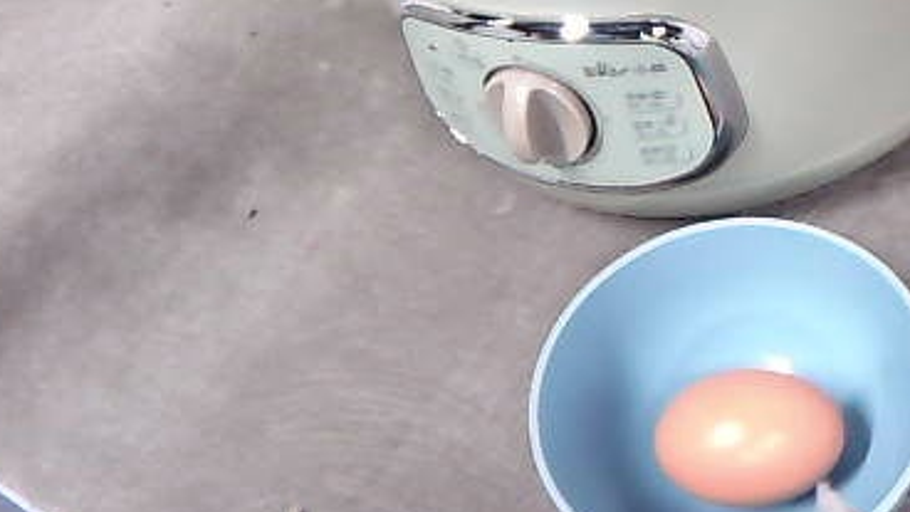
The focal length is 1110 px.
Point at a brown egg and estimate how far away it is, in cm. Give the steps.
Location: (752, 436)
Edges: (654, 437), (844, 437)
Apparent span = 844 - 654 = 190 px
Actual span ~ 5.8 cm
Depth = focal length * actual span / apparent span = 1110 * 5.8 / 190 = 33.9 cm
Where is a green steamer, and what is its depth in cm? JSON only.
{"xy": [854, 60], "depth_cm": 35.0}
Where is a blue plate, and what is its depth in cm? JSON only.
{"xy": [607, 453], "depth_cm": 35.9}
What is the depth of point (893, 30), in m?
0.348
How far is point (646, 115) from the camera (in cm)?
34.9
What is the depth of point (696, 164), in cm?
36.4
